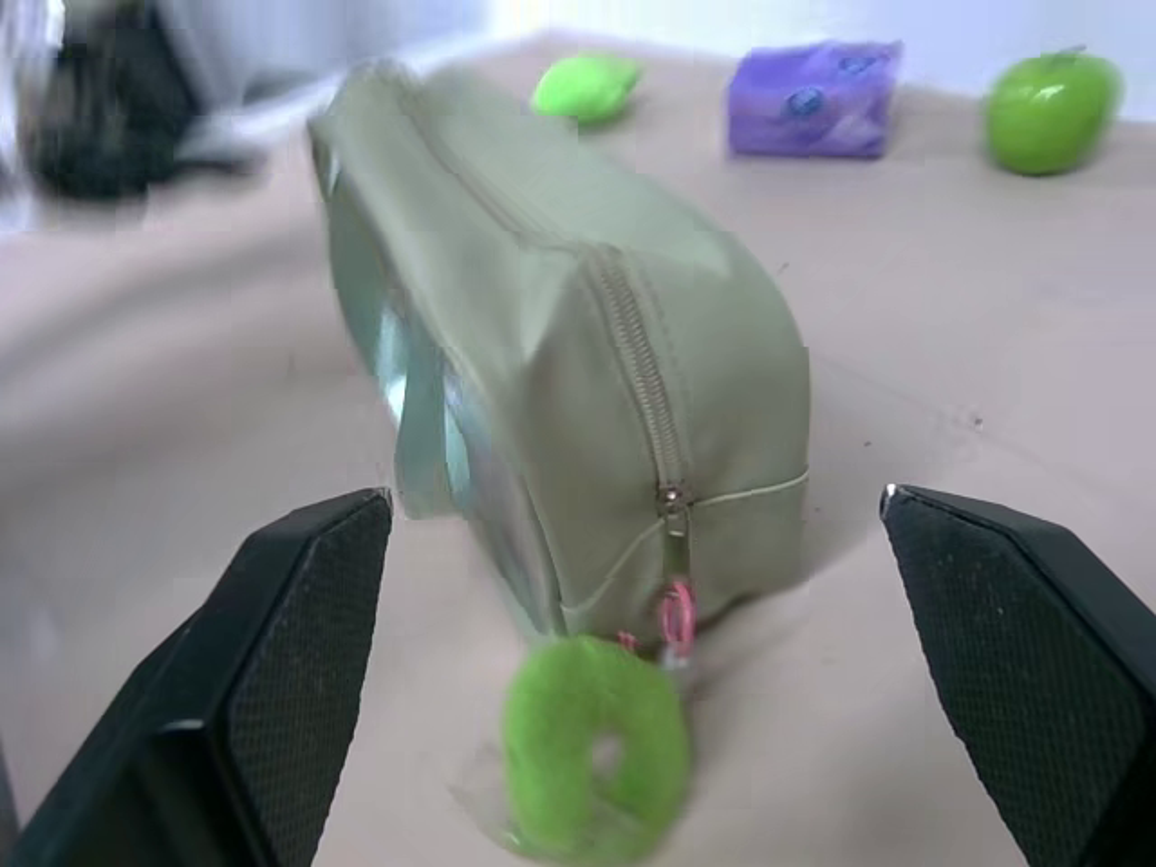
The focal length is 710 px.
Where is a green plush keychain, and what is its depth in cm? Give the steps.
Location: (587, 89)
Edge pixels: (542, 76), (627, 97)
Size in pixels = √((627 - 542)² + (97 - 76)²) = 88 px
Actual size ≈ 8.2 cm
Distance from the camera = focal length × actual size / size in pixels = 710 × 8.2 / 88 = 66.2 cm
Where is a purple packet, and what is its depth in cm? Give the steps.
Location: (813, 100)
Edge pixels: (728, 100), (891, 100)
Size in pixels = 891 - 728 = 163 px
Actual size ≈ 11.4 cm
Distance from the camera = focal length × actual size / size in pixels = 710 × 11.4 / 163 = 49.7 cm
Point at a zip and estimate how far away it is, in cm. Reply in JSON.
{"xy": [620, 302], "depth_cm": 17.6}
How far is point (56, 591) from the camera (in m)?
0.309
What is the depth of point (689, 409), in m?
0.189
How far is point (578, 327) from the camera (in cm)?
17.4
